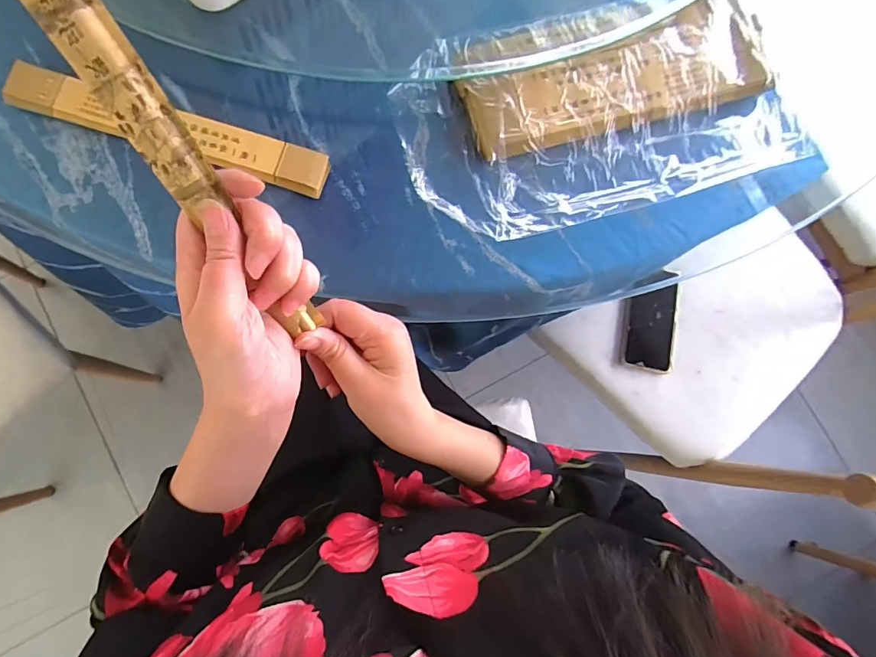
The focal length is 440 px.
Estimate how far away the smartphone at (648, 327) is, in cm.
67.0
